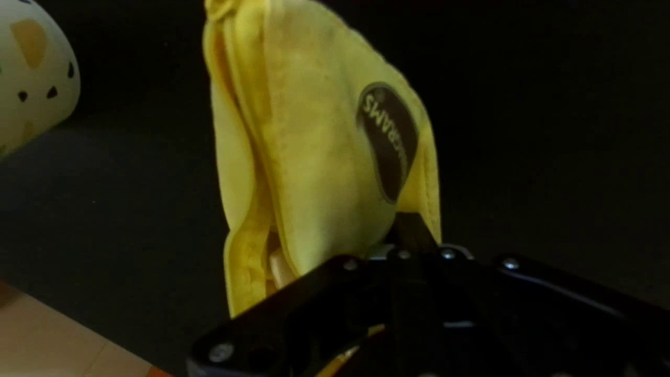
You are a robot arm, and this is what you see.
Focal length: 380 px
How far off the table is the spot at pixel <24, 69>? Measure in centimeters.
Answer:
2.9 centimetres
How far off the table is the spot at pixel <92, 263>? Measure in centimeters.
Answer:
0.0 centimetres
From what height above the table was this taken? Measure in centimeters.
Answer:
15.7 centimetres
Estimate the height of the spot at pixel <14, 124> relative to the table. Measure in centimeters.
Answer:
4.0 centimetres
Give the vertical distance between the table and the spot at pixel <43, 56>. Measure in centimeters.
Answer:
1.8 centimetres
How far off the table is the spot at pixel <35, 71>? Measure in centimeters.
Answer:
2.5 centimetres
